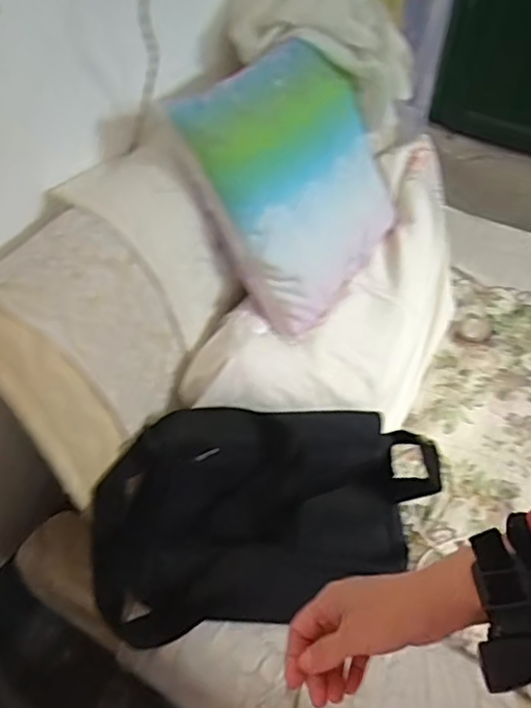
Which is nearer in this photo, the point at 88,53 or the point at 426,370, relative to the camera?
the point at 88,53

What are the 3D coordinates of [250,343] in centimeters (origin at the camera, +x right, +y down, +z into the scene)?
(-2.1, -1.4, 83.2)

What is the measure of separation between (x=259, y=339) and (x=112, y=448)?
24.6cm

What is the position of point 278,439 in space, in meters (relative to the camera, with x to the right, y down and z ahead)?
(0.017, 0.115, 0.810)

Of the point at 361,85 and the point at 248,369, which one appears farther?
the point at 361,85

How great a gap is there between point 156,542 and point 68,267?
1.254 ft

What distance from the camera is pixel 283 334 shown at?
0.90 m

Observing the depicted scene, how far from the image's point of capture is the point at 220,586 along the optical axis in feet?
2.73

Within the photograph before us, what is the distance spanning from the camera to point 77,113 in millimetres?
794

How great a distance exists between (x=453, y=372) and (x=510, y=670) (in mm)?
768

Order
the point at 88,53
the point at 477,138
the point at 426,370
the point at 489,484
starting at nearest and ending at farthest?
the point at 88,53
the point at 489,484
the point at 426,370
the point at 477,138

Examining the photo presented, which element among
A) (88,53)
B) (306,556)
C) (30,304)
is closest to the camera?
(30,304)

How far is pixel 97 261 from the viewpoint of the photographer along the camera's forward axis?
718 mm

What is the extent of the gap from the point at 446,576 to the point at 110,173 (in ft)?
2.06

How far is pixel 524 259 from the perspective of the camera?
4.094 feet

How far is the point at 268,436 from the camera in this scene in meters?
0.81

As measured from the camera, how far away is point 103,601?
81.4 cm

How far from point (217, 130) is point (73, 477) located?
0.47m

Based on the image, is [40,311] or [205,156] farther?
[205,156]

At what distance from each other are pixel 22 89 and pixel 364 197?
51.6 cm

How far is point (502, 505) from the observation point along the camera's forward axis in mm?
991

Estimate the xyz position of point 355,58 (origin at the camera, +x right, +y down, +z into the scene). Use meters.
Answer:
(0.134, -0.438, 0.906)

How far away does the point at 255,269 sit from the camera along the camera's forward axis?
855 mm
